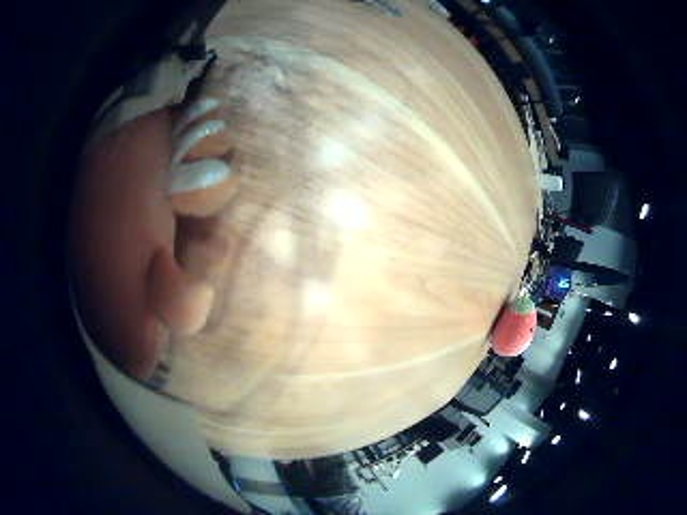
How far from the camera would you say the point at <391, 335> is? I need it in centimetres. Roughly 9.4 cm from the viewpoint.
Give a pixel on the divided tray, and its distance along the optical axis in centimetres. I can't see the divided tray here.
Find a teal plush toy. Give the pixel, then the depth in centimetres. I'd need a view that shows the teal plush toy, and this one doesn't.
What is the direct line distance between the point at <451, 192> and the wooden table at <376, 237>? I need it in centimetres. roughly 6.4 cm
How far is it from the point at <400, 187> over to the point at <344, 316>? I need it in centimetres. Around 7.1 cm.
